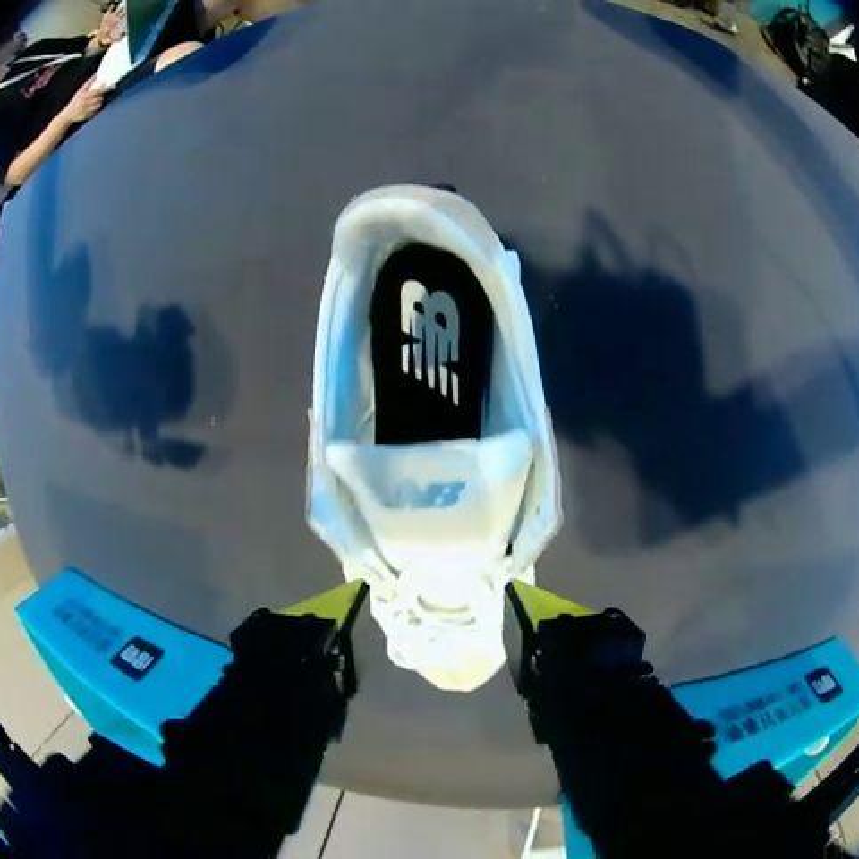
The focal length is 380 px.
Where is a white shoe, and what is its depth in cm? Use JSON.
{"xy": [437, 519], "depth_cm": 13.5}
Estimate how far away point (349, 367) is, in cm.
15.6
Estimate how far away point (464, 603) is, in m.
0.155
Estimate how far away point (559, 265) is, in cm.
20.0
